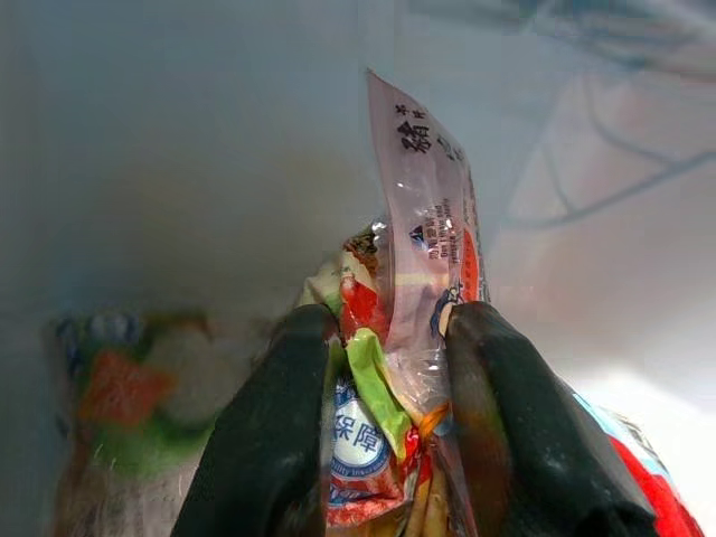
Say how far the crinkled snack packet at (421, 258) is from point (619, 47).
27.5 centimetres.
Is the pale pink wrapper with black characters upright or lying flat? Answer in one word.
Upright
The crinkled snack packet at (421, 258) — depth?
9.7 centimetres.
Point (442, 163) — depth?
10.1 centimetres.
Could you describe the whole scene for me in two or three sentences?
Two dark gripper fingers are closed around a bunch of colourful, crinkled plastic packaging, some of it printed with Chinese characters. Another blurry package with orange and green colours lies to the left, and something red and white shows at the lower right. The background is a pale, smooth surface, dim on the left and brighter on the right.
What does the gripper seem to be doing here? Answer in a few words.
Gripping colourful plastic food packaging
